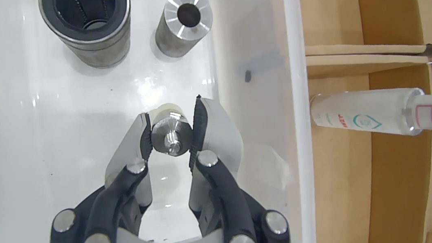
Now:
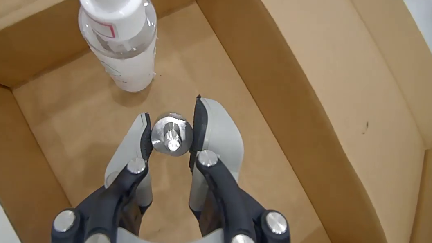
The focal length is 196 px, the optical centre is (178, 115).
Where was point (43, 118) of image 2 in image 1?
hidden
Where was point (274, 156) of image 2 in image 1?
[364, 202]
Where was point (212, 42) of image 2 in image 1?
hidden
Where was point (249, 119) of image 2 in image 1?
[362, 171]
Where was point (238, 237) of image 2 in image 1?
on the gripper
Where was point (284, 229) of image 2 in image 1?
on the gripper
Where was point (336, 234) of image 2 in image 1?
out of view
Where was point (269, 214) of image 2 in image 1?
on the gripper
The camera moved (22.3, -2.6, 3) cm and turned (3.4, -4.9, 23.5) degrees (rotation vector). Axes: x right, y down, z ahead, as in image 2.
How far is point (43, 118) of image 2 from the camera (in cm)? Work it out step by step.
Match in image 1: hidden, so can't triangulate
Depth ≈ 17.8 cm
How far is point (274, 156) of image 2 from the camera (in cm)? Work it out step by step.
Match in image 1: (364, 202)
Lens distortion: too large to triangulate
Depth ≈ 20.2 cm
